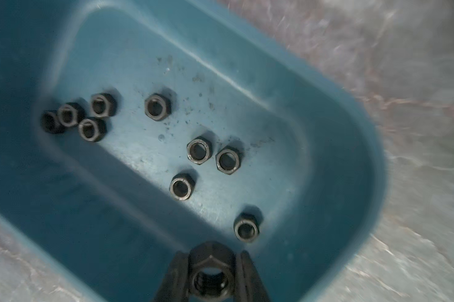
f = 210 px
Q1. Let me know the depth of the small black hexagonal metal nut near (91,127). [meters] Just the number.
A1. 0.174

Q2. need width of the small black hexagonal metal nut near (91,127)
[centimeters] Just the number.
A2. 2.2

